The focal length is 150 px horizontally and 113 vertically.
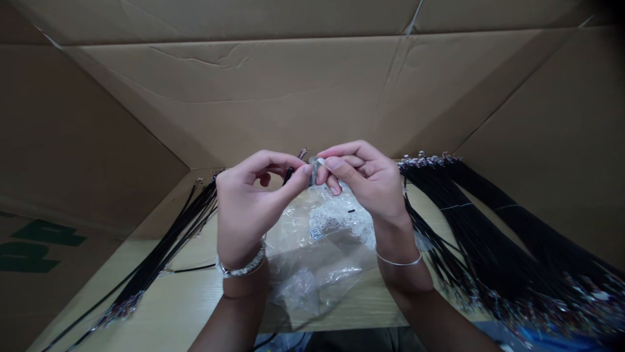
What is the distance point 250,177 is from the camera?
0.130 meters

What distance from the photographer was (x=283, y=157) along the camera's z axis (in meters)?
0.144

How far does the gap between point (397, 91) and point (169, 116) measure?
2.140 ft

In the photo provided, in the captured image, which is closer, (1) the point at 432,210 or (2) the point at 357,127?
(1) the point at 432,210

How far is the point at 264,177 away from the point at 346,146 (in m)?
0.105

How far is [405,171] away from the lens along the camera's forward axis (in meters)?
0.553

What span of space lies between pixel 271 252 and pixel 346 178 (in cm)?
33.6

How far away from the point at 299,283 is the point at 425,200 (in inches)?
17.94

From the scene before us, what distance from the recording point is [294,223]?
1.366 ft

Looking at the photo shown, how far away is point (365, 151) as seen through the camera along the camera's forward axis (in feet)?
0.495

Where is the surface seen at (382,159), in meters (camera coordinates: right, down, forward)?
(0.066, -0.021, 0.149)

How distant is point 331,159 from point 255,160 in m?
0.070

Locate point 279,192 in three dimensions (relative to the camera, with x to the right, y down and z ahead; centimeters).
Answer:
(-2.9, 1.9, 13.4)

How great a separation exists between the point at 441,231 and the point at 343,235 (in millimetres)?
248

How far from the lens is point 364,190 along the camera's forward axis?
0.148 meters

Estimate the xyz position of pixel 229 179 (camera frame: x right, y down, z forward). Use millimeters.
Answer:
(-65, 3, 121)

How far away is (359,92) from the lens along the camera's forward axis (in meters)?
0.431

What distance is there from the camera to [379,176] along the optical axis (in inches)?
6.00

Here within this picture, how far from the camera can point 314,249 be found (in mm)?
358
